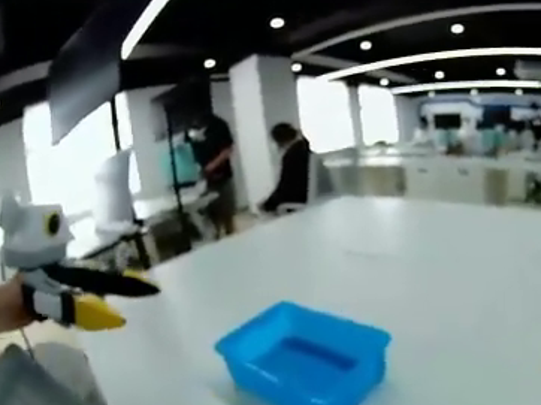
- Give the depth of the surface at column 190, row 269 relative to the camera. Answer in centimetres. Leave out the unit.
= 78.0
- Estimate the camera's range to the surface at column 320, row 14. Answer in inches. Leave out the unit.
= 123.0
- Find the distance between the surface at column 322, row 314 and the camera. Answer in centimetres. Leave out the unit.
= 35.6
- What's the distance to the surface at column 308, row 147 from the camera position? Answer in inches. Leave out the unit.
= 82.8
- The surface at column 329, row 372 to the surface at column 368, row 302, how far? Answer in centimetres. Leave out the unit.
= 17.3
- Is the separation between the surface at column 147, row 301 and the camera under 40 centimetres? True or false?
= False
